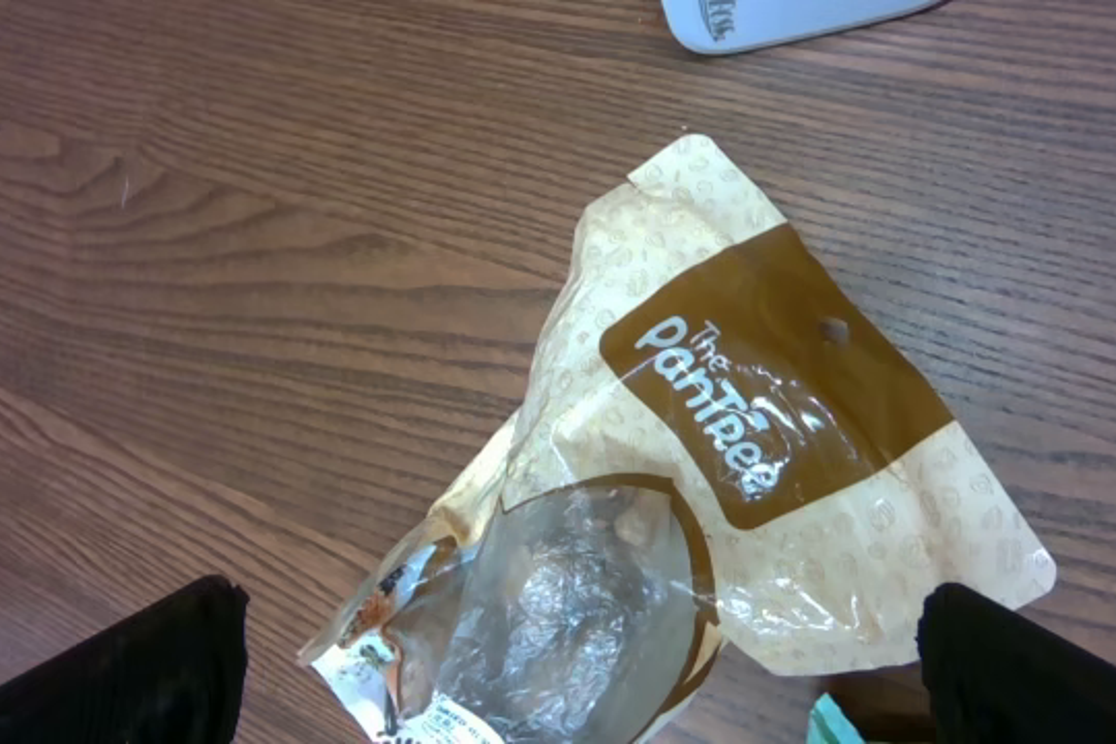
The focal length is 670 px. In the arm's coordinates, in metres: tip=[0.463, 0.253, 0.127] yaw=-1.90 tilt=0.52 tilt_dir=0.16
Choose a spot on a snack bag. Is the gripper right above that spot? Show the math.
Snack bag: at (732, 488)
Where the gripper would land: (685, 510)
Offset right in the image ≈ 0.013 m
Offset up in the image ≈ 0.006 m
Image right, in the arm's axes = (cos(yaw), sin(yaw)) = (cos(-1.90), sin(-1.90)) = (-0.323, -0.946)
Image up, in the arm's axes = (-sin(yaw), cos(yaw)) = (0.946, -0.323)
Move = offset right × image right + offset up × image up = 0.013 × (-0.323, -0.946) + 0.006 × (0.946, -0.323) = (0.001, -0.014) m
Goal = tip + move = (0.463, 0.253) + (0.001, -0.014) = (0.464, 0.239) m
Length of the move = √(0.001² + (-0.014)²) = 0.014 m
Lined up (within 0.02 m)? 0.014 < 0.02, so yes
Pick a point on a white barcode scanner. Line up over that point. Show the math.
White barcode scanner: at (732, 34)
Where the gripper would land: (685, 510)
Offset right in the image ≈ 0.010 m
Offset up in the image ≈ 0.144 m
Image right, in the arm's axes = (cos(yaw), sin(yaw)) = (cos(-1.90), sin(-1.90)) = (-0.323, -0.946)
Image up, in the arm's axes = (-sin(yaw), cos(yaw)) = (0.946, -0.323)
Move = offset right × image right + offset up × image up = 0.010 × (-0.323, -0.946) + 0.144 × (0.946, -0.323) = (0.133, -0.056) m
Goal = tip + move = (0.463, 0.253) + (0.133, -0.056) = (0.596, 0.197) m
Length of the move = √(0.133² + (-0.056)²) = 0.144 m
Lined up to begin with (within 0.02 m)? 0.144 ≥ 0.02, so no
